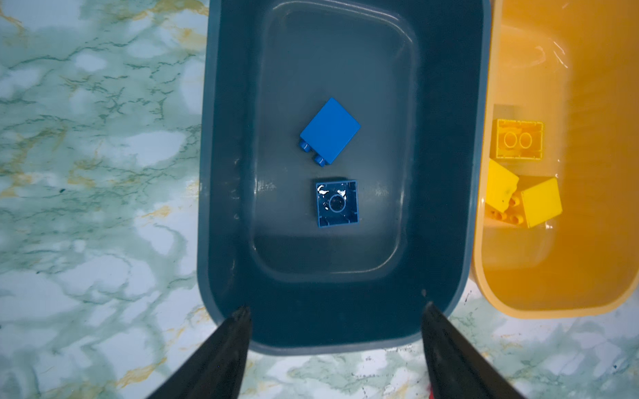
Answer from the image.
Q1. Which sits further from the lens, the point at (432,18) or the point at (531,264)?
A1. the point at (531,264)

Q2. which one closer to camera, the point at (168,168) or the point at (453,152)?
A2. the point at (453,152)

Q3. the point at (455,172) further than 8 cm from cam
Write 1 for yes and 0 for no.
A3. 1

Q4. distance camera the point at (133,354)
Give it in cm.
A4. 19.3 cm

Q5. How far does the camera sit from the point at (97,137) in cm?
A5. 17.4 cm

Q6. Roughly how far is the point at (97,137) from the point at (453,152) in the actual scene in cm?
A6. 25.5 cm

